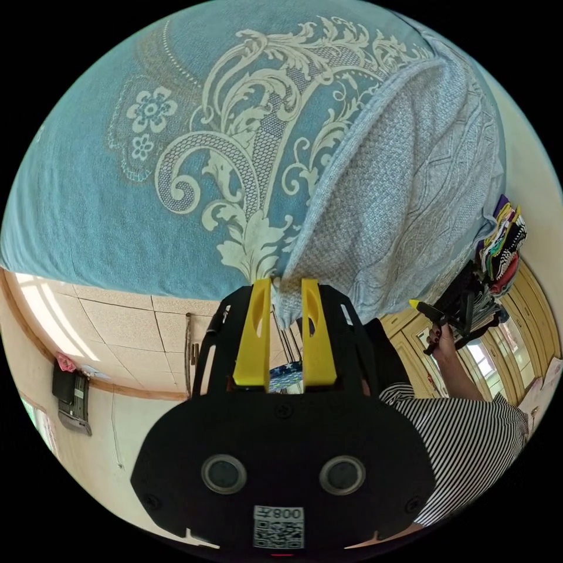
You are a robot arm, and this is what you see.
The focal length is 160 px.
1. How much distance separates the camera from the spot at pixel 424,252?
25.9 centimeters
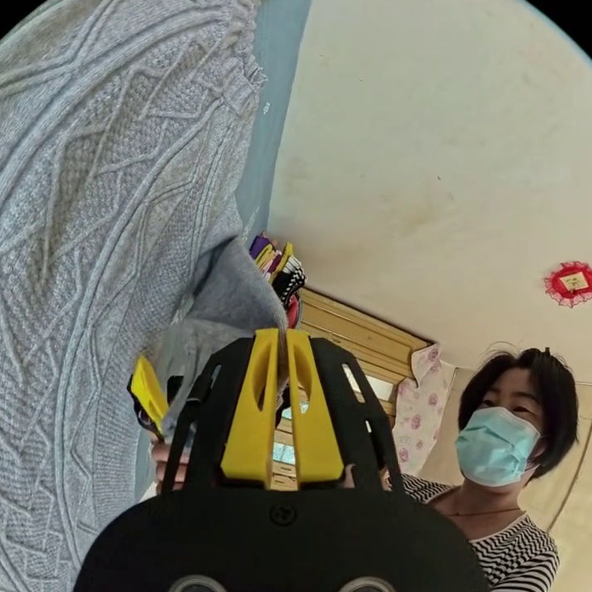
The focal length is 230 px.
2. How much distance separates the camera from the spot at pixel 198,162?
20.8 centimeters
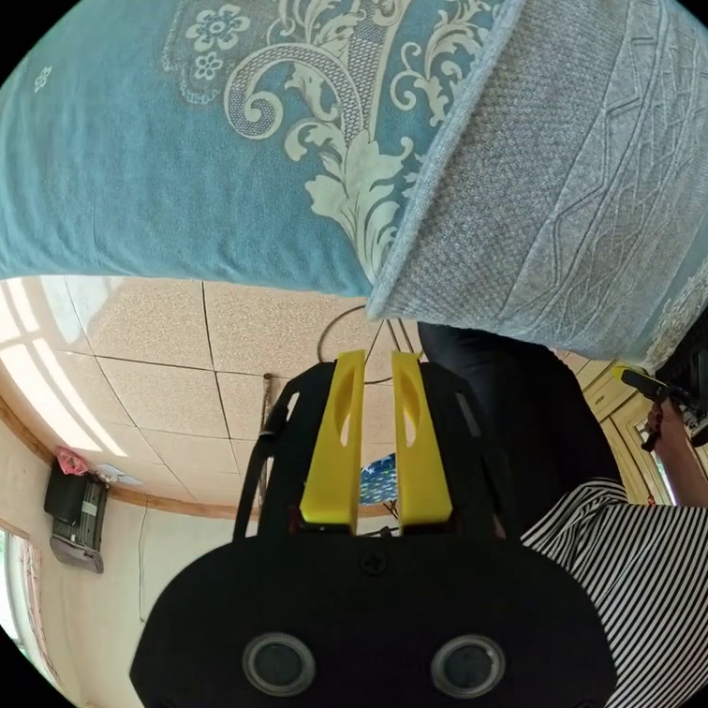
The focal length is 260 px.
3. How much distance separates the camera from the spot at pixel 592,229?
17.1 centimeters
